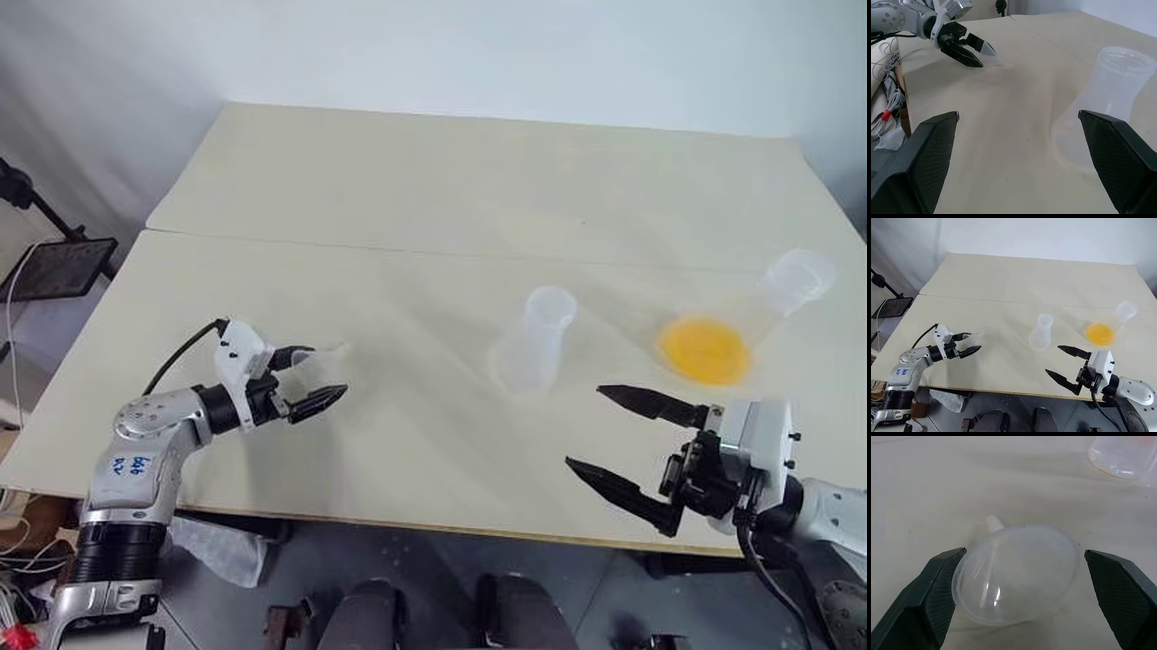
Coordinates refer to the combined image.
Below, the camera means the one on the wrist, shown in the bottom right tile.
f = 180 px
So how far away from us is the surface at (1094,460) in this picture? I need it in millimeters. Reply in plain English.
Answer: The surface at (1094,460) is at a depth of 223 mm.
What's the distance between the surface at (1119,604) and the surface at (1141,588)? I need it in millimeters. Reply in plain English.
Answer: The distance separating the surface at (1119,604) and the surface at (1141,588) is roughly 13 mm.
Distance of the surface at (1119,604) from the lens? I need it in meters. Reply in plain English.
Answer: The camera sees the surface at (1119,604) at a depth of 0.070 m.
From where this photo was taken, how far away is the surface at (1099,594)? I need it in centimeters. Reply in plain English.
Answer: Along the camera's viewing axis, the surface at (1099,594) is 8.6 cm out.
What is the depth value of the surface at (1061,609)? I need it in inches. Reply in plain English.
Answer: The z-distance from the camera to the surface at (1061,609) is 4.0 in.
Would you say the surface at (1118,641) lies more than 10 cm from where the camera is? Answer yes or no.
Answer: No.
